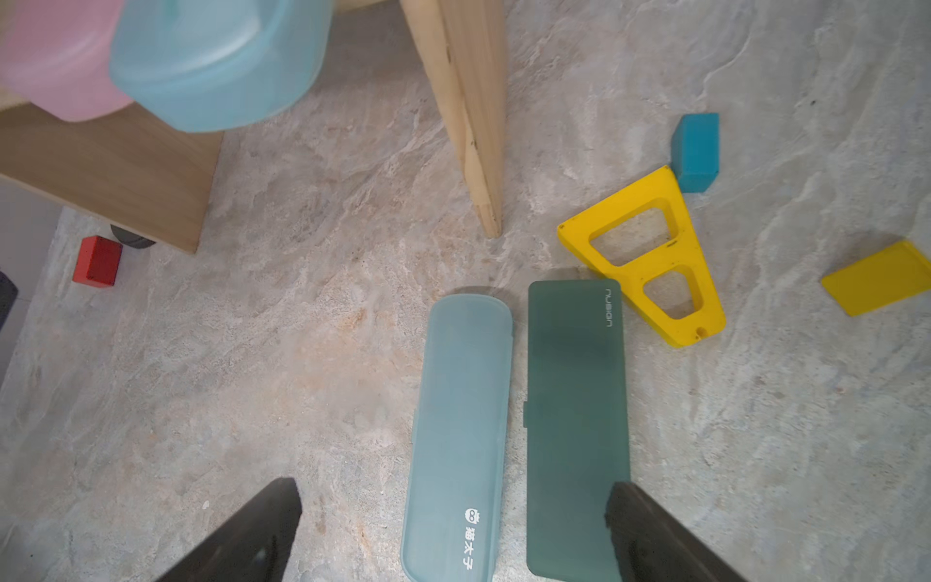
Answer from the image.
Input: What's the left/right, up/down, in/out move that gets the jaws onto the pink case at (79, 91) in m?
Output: left 0.142, then up 0.101, then forward 0.081
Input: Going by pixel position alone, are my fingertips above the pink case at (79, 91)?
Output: no
